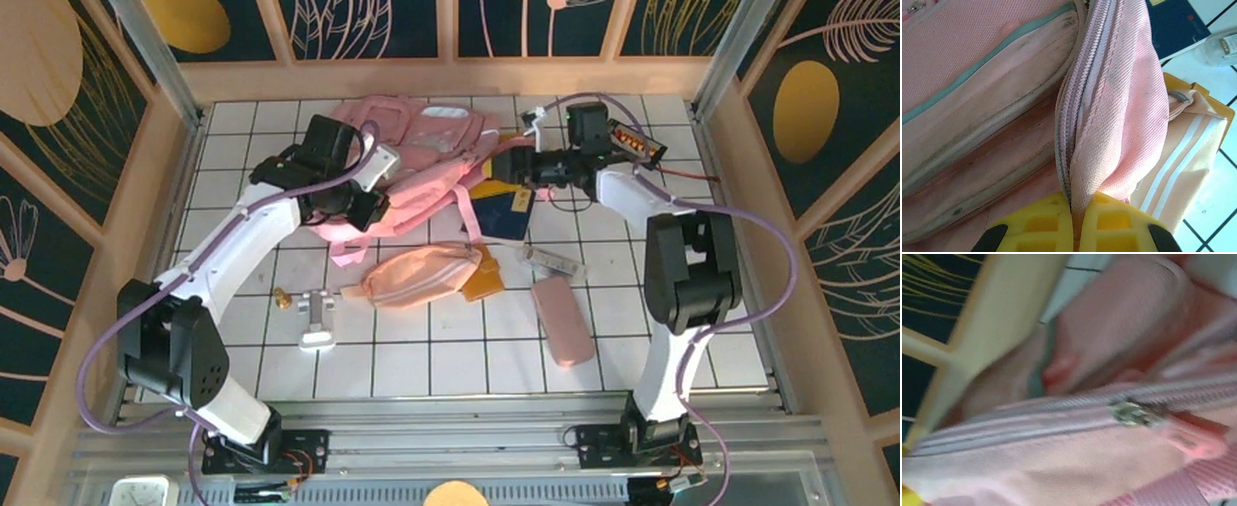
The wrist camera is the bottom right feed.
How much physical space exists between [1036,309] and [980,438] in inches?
23.53

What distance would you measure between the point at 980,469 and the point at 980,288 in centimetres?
59.2

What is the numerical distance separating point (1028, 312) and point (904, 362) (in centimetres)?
23.3

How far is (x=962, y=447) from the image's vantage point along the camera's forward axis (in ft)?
0.610

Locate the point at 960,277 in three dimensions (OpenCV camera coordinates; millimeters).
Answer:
(-181, -170, 718)

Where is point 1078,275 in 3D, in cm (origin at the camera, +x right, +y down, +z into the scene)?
(1.6, -15.9, 64.1)

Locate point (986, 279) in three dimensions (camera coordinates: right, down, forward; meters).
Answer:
(-0.142, -0.171, 0.732)

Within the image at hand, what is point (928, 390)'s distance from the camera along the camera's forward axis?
0.747m

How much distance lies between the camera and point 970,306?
73.4 cm

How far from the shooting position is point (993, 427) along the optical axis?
17.7 centimetres

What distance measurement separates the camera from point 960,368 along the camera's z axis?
756 millimetres

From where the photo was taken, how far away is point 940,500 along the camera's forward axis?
0.209m

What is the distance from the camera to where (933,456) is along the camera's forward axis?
198 mm

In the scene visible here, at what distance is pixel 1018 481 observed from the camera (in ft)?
0.581

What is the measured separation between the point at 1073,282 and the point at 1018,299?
0.484ft

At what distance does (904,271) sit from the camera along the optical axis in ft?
2.258
